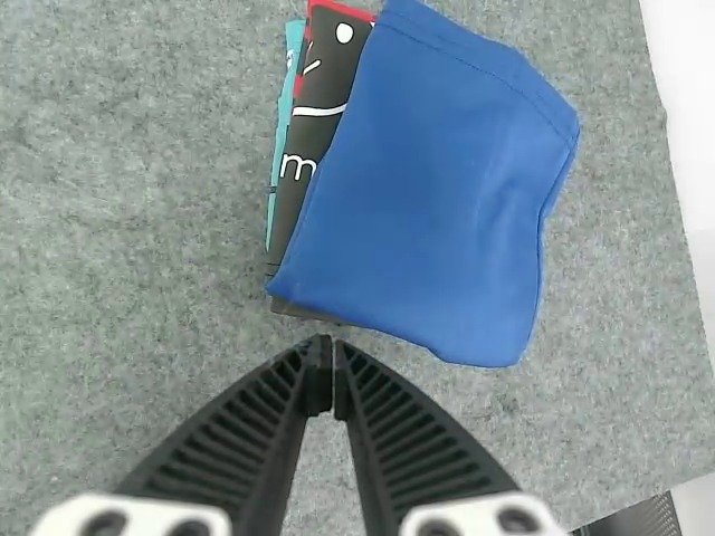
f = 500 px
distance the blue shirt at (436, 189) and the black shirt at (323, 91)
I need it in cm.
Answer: Approximately 8.3cm
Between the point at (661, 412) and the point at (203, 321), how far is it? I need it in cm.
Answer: Approximately 35.6cm
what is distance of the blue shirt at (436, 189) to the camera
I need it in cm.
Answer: Approximately 26.7cm
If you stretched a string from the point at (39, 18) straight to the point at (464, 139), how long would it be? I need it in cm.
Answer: Approximately 24.7cm
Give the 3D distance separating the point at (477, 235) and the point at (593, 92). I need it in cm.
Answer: Approximately 21.6cm
